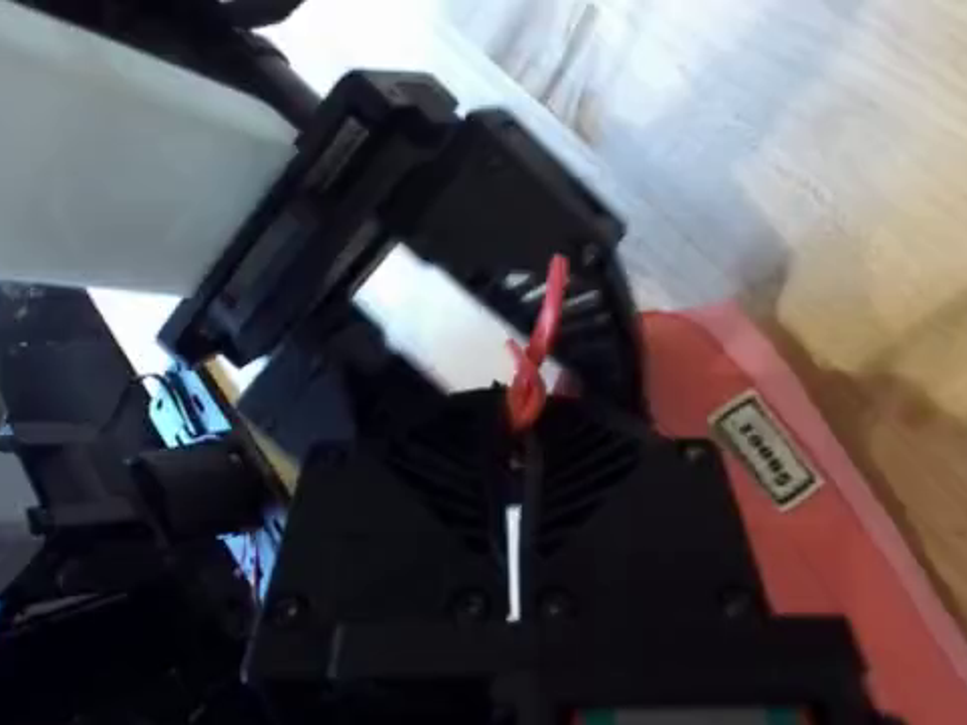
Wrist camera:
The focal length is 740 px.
Query: Along whichever side is longest, how long is the small white label, in inches?
Result: 1.5 inches.
Query: What distance separates the small white label from the camera, in inches?
Result: 9.1 inches.
Query: Quick check: width of the small white label, in inches?
Result: 0.6 inches.
